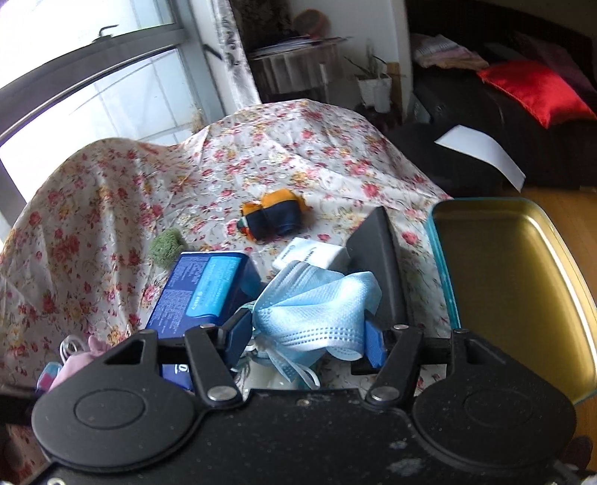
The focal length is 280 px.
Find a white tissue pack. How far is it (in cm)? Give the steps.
Pixel: (322, 254)
Endpoints: (280, 254), (348, 256)
Apparent size = sqrt((348 - 280)^2 + (256 - 254)^2) = 68 px
Physical size ≈ 7.4 cm
Distance from the camera = focal length * physical size / apparent size = 280 * 7.4 / 68 = 30.5 cm
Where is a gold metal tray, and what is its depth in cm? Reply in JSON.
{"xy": [521, 292], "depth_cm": 25.1}
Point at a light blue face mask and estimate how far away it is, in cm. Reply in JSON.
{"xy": [309, 312], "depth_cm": 13.6}
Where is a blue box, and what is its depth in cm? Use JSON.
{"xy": [206, 287], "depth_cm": 25.5}
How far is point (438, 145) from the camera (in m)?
0.622
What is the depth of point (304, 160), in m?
0.466
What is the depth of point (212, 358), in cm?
7.7
